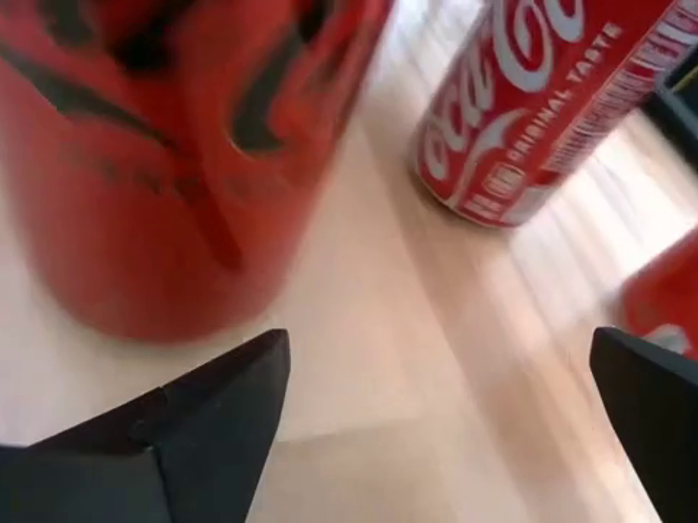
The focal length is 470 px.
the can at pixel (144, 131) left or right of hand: left
